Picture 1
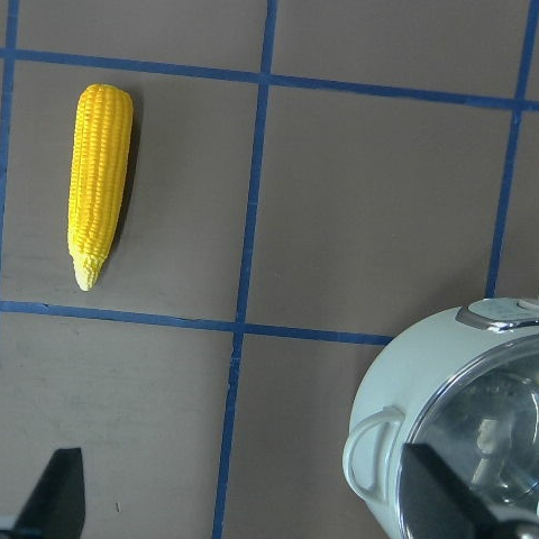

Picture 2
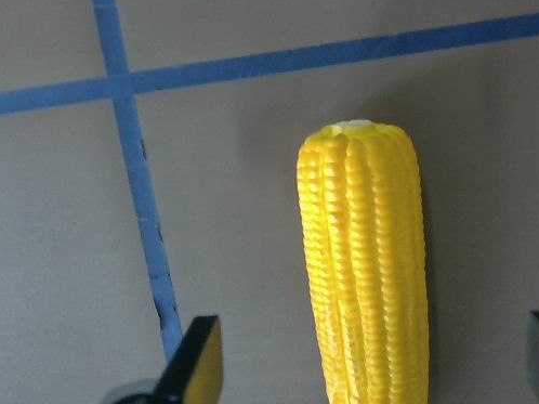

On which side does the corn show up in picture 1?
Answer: left
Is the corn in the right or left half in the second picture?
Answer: right
